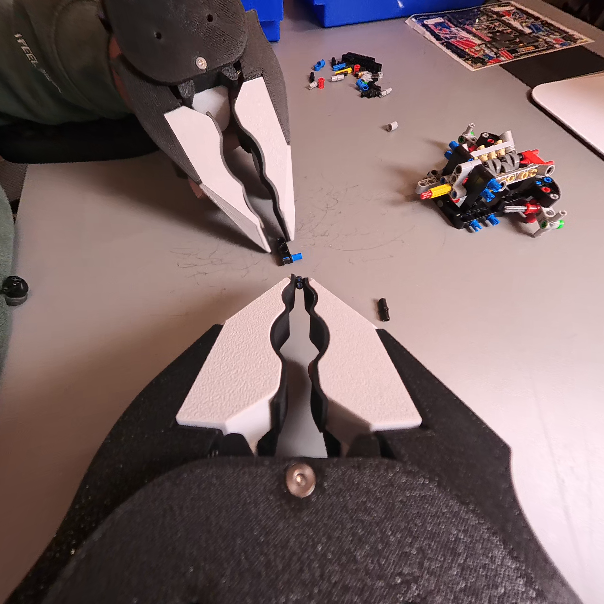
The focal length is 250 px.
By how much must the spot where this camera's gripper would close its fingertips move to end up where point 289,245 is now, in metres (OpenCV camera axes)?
(-0.010, -0.031, 0.052)

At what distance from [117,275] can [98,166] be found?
140 mm

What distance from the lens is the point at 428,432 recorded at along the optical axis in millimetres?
62

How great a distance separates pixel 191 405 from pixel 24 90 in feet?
1.12

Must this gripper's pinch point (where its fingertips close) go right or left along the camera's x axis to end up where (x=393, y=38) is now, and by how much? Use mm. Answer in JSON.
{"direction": "right", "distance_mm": 132}

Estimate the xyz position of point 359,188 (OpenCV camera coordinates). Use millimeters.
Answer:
(52, -103, 232)

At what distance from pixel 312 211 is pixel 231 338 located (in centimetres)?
16.3

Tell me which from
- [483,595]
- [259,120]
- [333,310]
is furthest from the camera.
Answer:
[259,120]

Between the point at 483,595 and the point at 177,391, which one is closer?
the point at 483,595

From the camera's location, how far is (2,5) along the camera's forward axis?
19.4 cm

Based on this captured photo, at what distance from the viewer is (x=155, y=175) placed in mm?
244

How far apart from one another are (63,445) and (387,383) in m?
0.18

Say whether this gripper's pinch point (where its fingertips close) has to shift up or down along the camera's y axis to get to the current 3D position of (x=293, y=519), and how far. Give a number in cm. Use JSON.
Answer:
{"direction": "down", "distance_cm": 5.3}

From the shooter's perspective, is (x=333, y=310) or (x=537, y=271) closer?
(x=333, y=310)

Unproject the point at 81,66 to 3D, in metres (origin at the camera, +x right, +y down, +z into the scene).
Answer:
(-0.182, -0.194, 0.209)

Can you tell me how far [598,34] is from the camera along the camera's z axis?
1.187 ft

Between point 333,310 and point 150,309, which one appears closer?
point 333,310

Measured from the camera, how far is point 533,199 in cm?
20.2

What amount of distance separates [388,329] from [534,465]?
10.2 centimetres

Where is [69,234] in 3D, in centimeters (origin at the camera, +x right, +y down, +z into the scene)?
(-19.4, -5.7, 21.2)

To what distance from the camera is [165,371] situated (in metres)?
0.08

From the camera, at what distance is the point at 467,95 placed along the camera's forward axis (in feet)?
0.97

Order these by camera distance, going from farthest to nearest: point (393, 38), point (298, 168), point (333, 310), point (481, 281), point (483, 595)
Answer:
point (393, 38), point (298, 168), point (481, 281), point (333, 310), point (483, 595)

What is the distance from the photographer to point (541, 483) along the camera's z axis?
0.13 m

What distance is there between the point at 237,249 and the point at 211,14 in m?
0.13

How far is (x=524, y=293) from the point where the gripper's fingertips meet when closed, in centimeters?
16.3

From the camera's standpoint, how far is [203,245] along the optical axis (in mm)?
206
